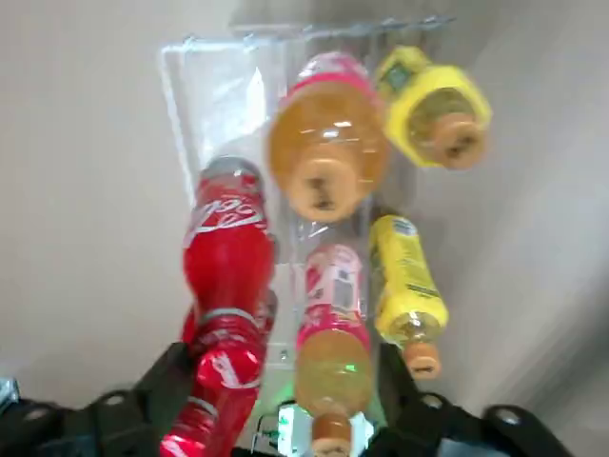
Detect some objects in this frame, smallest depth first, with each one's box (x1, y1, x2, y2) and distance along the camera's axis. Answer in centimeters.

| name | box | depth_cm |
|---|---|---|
| red Coca-Cola bottle | [161, 289, 278, 457] | 14.2 |
| red Coca-Cola bottle | [184, 157, 274, 388] | 18.4 |
| yellow label bottle | [376, 47, 491, 169] | 22.2 |
| yellow label bottle | [370, 215, 448, 379] | 33.8 |

